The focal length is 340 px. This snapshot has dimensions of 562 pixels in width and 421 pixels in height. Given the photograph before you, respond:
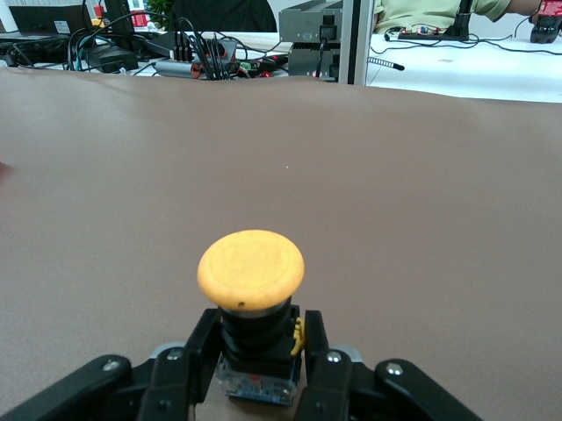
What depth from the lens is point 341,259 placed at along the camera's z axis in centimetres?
23.5

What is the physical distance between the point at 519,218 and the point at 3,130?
615mm

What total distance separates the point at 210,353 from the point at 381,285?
0.119m

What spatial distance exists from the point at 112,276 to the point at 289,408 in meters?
0.145

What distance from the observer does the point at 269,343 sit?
0.132 m

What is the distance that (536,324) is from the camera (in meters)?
0.187

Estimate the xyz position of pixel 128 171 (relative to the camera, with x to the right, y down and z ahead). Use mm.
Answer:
(-161, -44, 351)

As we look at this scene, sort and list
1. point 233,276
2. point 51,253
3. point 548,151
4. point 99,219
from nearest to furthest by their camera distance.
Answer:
point 233,276 → point 51,253 → point 99,219 → point 548,151

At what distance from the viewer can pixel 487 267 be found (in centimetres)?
22.4

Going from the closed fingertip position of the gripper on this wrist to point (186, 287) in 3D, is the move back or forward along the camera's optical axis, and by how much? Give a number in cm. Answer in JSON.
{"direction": "forward", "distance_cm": 5.3}

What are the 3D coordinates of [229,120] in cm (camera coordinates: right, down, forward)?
(-7.3, -12.7, 46.1)

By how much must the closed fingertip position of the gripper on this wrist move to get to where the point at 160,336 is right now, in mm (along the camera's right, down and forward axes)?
(-58, 5, 23)

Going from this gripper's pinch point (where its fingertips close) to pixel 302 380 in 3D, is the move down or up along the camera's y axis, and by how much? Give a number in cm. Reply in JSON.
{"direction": "down", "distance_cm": 1.9}

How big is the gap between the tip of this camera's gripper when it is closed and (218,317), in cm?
2.8

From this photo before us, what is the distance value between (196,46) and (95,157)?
0.392m

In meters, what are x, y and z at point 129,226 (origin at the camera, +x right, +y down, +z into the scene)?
(-0.124, 0.010, 0.272)

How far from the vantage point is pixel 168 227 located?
26.9cm

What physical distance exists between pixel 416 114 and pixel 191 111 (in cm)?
31.7

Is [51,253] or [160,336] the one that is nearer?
[160,336]

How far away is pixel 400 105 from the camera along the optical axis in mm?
482

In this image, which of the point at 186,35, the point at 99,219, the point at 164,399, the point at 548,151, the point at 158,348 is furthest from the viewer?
the point at 186,35

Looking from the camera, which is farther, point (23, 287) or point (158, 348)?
point (23, 287)

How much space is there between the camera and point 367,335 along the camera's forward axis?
184 mm

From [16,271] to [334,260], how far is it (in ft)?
0.720

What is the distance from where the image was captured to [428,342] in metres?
0.180

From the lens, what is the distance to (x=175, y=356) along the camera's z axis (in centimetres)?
11.6

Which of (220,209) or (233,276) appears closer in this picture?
(233,276)
